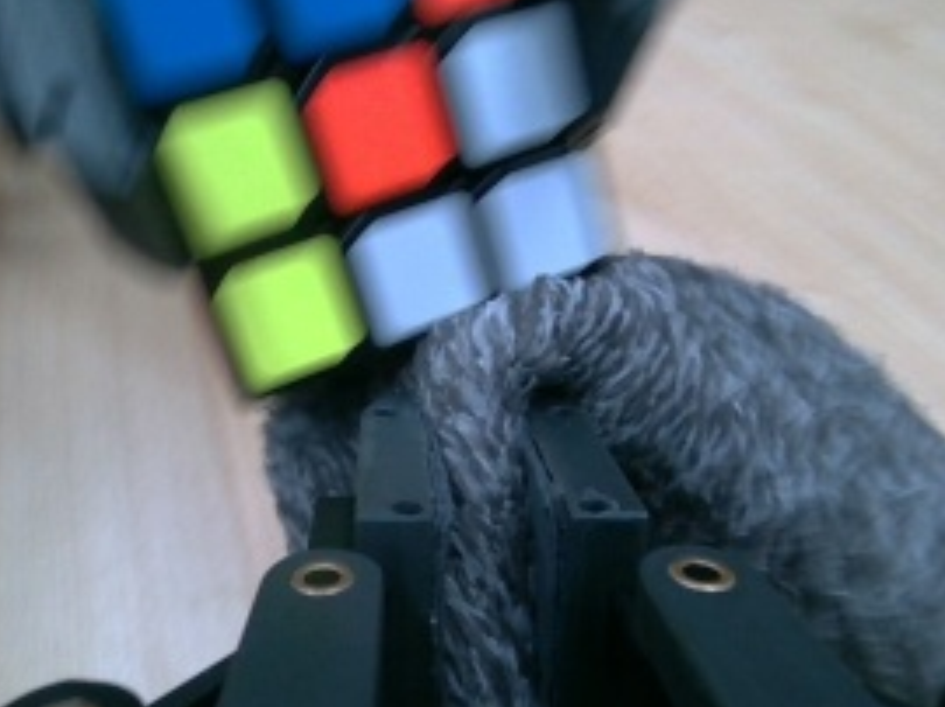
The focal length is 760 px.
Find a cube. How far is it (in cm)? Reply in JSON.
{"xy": [414, 253], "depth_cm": 10.0}
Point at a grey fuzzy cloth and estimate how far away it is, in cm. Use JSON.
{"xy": [789, 467], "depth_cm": 9.6}
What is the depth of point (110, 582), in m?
0.195
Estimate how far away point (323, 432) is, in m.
0.104
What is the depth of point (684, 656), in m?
0.060
